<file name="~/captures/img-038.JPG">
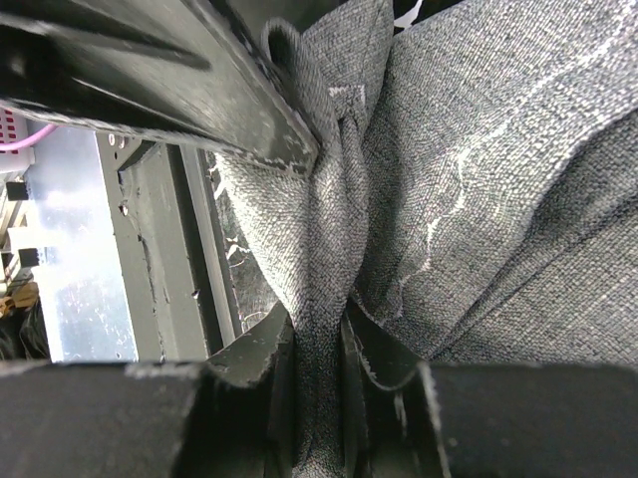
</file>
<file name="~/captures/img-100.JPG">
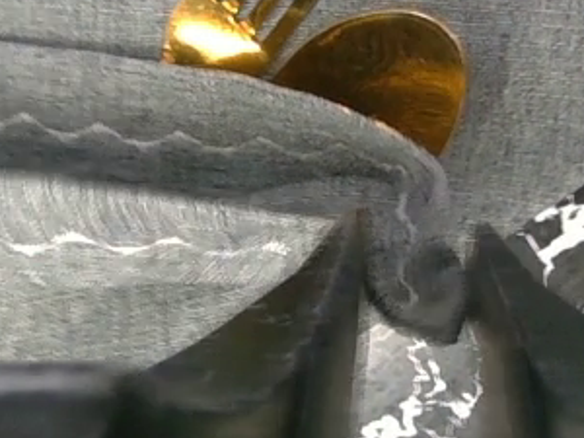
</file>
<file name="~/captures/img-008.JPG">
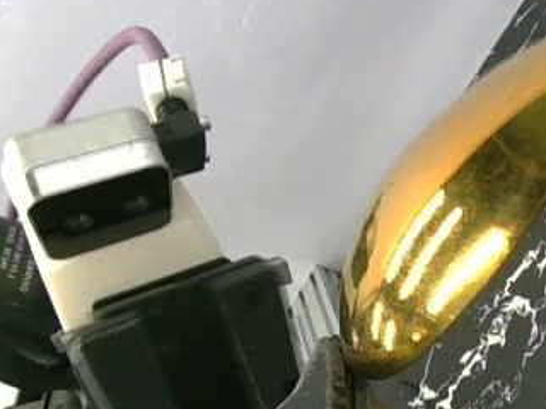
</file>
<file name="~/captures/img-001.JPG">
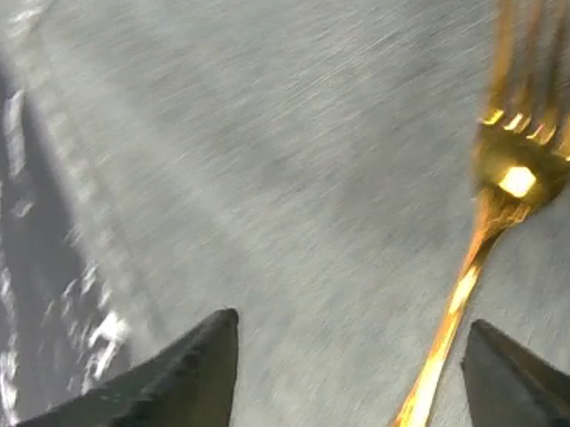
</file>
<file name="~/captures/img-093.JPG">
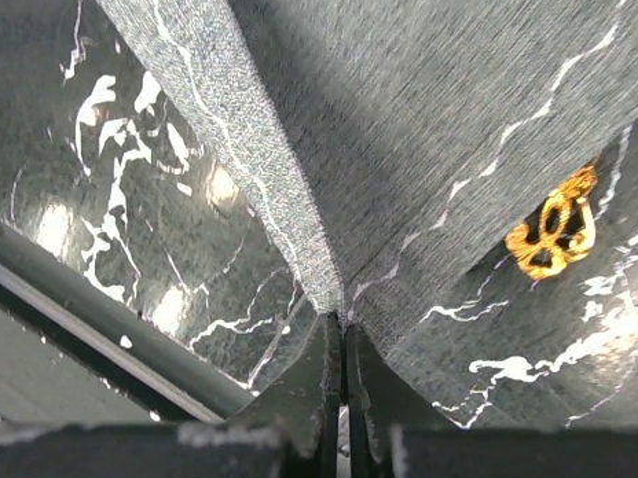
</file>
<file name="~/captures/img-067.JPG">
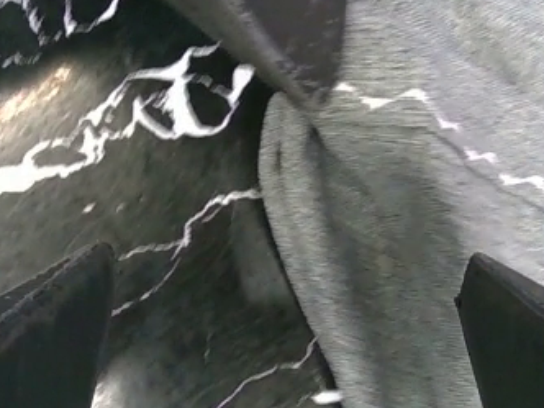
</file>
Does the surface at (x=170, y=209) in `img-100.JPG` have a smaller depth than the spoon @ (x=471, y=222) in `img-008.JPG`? no
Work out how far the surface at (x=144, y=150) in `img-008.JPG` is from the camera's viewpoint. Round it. around 8 inches
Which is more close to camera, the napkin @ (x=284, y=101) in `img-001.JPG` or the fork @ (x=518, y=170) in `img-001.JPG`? the fork
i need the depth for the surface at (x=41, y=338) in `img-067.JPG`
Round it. around 4 inches
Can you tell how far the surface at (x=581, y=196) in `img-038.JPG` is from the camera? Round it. around 4 inches
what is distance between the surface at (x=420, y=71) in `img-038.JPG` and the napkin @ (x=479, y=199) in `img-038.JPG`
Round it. around 2 inches
